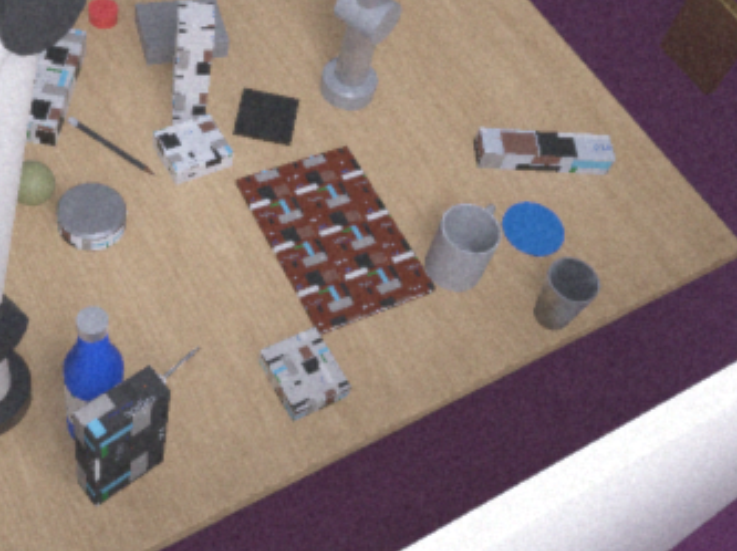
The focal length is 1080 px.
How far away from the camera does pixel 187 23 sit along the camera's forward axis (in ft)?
4.251

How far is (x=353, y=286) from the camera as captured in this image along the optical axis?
1357mm

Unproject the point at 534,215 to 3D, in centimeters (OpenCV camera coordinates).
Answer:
(22.8, -8.3, 148.2)

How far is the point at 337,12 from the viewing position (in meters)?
1.402

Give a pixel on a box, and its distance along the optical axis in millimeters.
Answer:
(191, 60), 1349 millimeters

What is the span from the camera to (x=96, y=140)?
1404 millimetres

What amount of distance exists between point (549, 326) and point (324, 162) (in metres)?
0.370

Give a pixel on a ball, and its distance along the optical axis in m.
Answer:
(36, 184), 1.297 m

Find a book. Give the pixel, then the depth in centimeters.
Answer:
[335,240], 138.9 centimeters

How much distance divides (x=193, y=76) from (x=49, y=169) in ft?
0.714

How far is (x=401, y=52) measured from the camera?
5.271 feet

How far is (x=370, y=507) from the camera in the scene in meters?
2.092

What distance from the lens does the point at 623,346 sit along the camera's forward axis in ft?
7.891

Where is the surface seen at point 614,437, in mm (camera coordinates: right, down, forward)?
(145, 95, 649)

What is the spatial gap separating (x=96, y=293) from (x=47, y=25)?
570mm

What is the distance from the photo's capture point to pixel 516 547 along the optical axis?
26.53 inches
